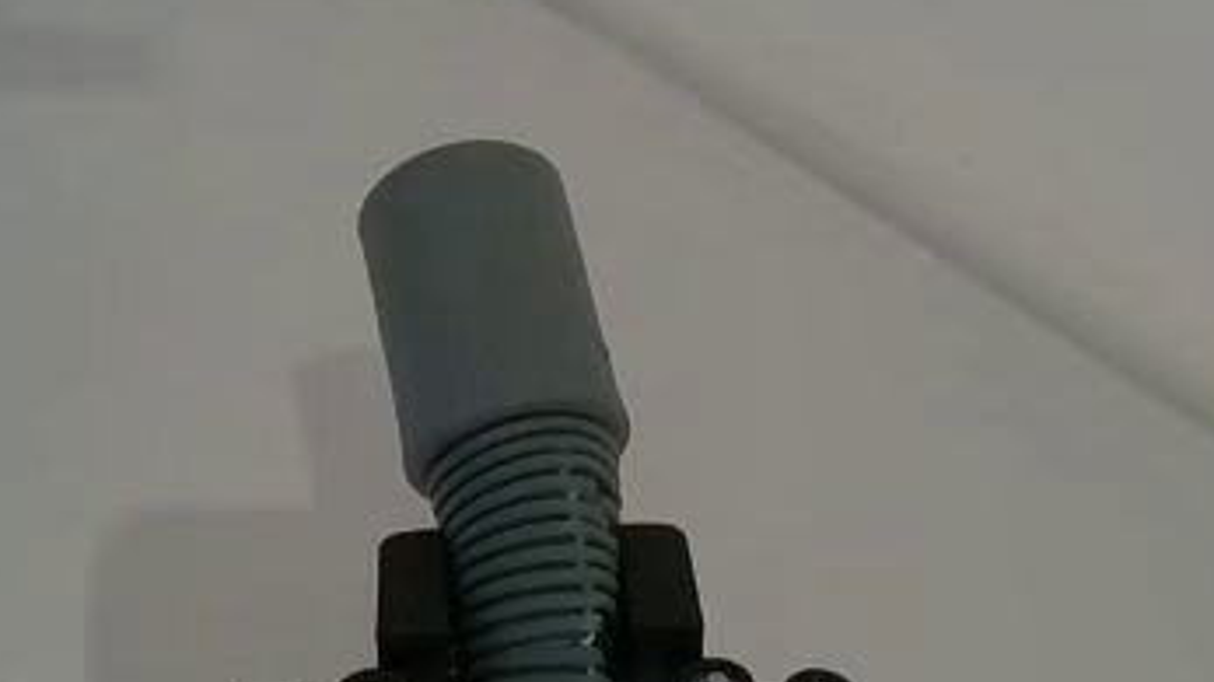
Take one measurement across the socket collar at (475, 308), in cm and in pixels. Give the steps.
Real span ≈ 2.7 cm
Edges: (381, 328), (590, 285)
Span in pixels = sqrt((590 - 381)^2 + (328 - 285)^2) = 213 px
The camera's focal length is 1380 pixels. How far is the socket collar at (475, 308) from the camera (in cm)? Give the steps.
Depth = focal length * real span / span in pixels = 1380 * 2.7 / 213 = 17.5 cm
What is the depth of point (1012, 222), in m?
0.365
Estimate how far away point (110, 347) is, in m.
0.281
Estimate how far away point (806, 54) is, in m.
0.365
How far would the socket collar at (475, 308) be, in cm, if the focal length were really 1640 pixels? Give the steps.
Depth = focal length * real span / span in pixels = 1640 * 2.7 / 213 = 20.8 cm
